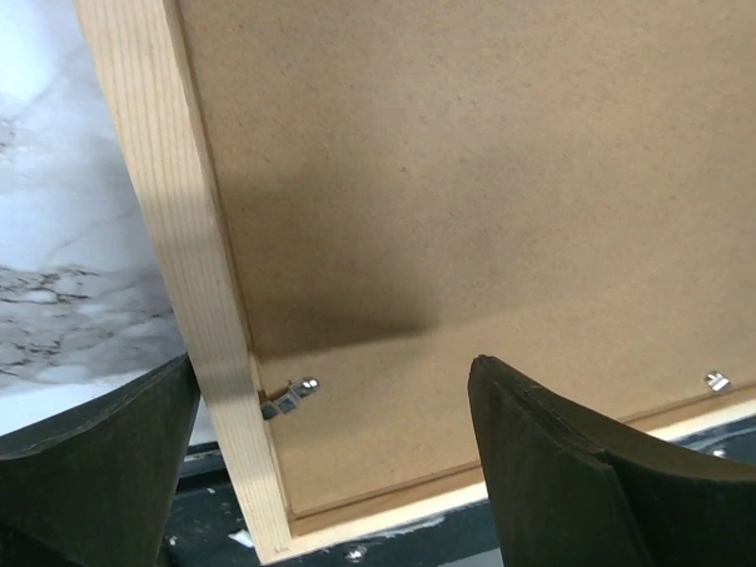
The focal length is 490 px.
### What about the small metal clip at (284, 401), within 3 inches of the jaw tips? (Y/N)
Y.

